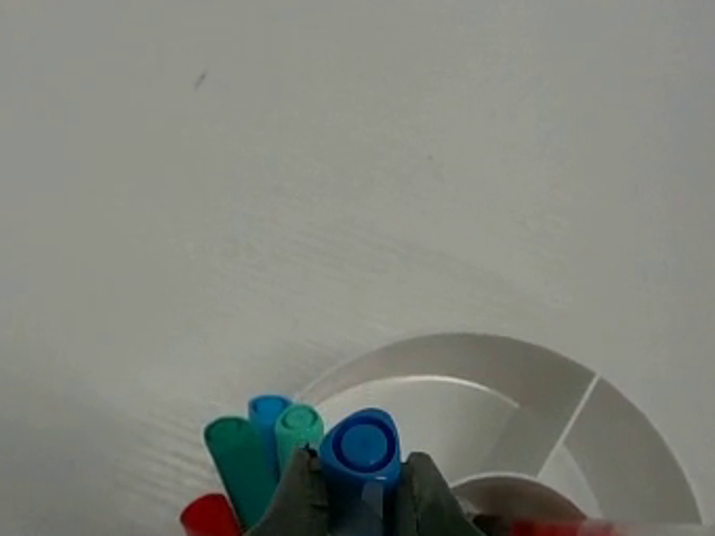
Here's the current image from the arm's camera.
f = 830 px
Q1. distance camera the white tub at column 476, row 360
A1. Roughly 0.254 m.

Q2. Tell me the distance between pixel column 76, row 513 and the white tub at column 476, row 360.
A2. Roughly 0.161 m.

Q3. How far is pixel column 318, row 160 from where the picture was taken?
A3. Roughly 0.355 m.

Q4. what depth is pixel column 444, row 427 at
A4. Roughly 0.257 m.

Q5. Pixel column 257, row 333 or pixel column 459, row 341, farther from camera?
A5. Pixel column 257, row 333.

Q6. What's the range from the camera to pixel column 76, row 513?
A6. Roughly 0.301 m.

